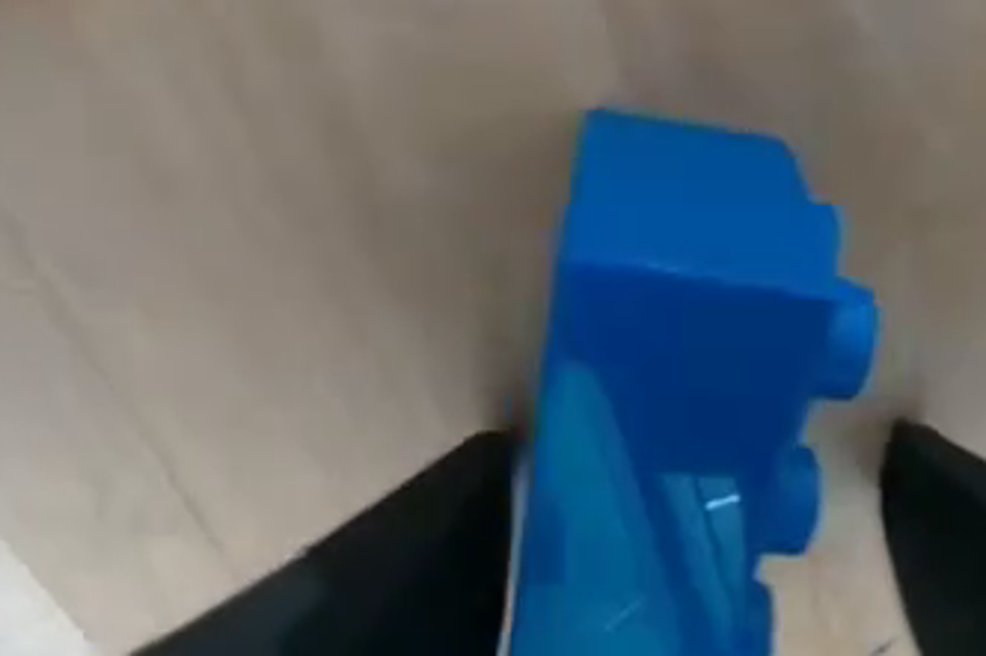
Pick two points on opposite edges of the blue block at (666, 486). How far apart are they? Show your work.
Actual size ≈ 2.7 cm
Endpoints: (534, 468), (819, 507)
Size in pixels = √((819 - 534)² + (507 - 468)²) = 288 px
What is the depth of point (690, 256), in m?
0.079
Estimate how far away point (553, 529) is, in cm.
8.7
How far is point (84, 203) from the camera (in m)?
0.106
